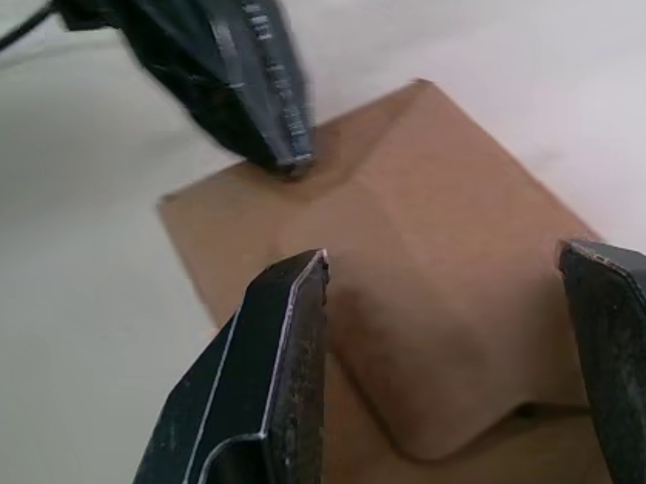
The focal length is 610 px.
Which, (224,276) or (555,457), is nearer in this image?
(555,457)

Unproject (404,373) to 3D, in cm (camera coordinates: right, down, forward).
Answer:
(1.3, 2.1, 9.6)

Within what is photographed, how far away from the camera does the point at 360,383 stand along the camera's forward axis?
9.8cm

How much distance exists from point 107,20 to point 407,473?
12.4 cm

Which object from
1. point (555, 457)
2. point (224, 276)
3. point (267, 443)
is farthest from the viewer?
point (224, 276)

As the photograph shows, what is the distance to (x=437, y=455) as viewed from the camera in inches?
3.47

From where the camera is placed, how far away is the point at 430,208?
0.12 metres

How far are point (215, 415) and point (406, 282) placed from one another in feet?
0.17

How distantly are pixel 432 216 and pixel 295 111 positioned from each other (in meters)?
0.03

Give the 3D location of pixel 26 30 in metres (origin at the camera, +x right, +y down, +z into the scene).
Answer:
(-0.130, -0.094, 0.287)

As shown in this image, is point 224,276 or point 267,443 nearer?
point 267,443

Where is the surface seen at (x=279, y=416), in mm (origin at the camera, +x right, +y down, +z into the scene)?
(-4, 18, 65)

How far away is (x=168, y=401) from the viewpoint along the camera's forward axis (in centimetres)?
6.7

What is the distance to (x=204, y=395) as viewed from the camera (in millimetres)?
66

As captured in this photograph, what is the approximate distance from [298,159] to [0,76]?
0.21m

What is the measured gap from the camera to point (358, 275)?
0.361 feet

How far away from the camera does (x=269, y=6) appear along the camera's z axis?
13.2 centimetres

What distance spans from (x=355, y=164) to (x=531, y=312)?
4.8cm

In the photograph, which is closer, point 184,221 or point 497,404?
point 497,404

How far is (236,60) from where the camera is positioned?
0.389 ft

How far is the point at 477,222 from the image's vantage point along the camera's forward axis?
4.42 inches

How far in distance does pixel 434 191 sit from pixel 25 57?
22.8cm

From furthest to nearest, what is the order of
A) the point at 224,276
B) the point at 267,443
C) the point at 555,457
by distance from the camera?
1. the point at 224,276
2. the point at 555,457
3. the point at 267,443
